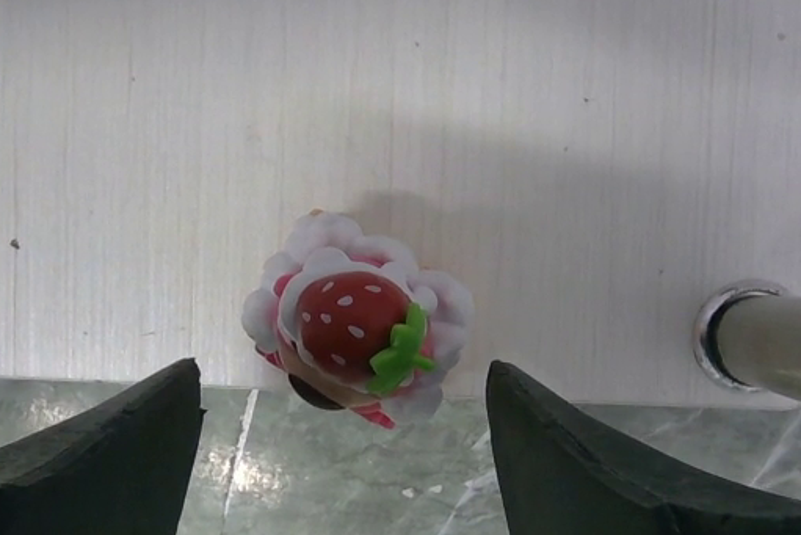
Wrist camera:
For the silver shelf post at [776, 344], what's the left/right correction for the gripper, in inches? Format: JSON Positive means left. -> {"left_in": -4}
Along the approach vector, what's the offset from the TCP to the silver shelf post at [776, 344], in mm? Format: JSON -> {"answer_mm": 9}
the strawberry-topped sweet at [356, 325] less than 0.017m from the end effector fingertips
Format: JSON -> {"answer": false}
